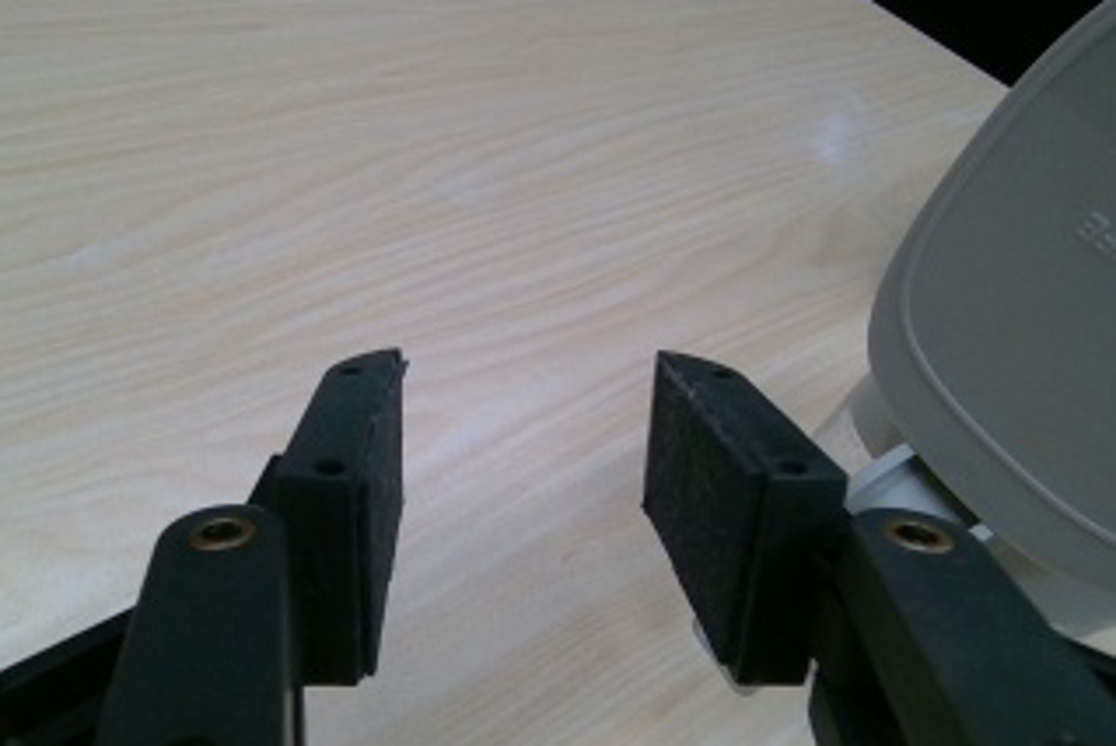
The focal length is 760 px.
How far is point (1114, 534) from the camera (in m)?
0.118
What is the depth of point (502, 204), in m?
0.323
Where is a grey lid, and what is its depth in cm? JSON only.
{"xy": [1047, 302], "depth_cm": 11.8}
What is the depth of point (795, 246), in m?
0.346
